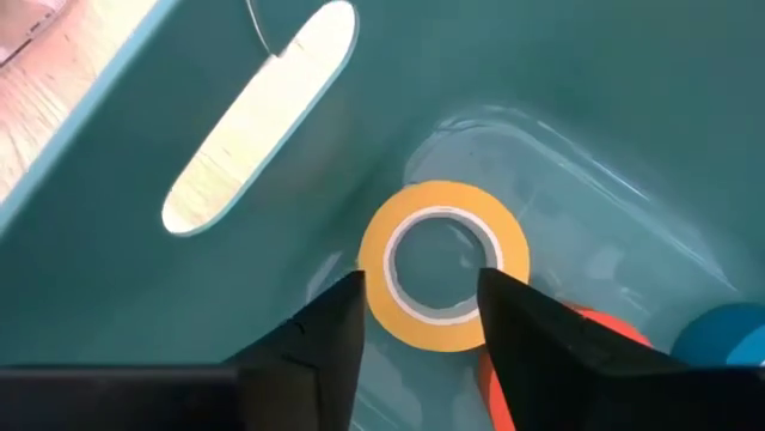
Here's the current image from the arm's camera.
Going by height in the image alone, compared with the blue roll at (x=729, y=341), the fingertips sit higher.
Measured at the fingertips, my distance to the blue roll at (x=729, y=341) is 12.1cm.
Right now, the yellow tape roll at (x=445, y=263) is 4.9cm from the gripper tips.
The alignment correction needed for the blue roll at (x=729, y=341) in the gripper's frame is 11.4cm to the right and 3.5cm down.
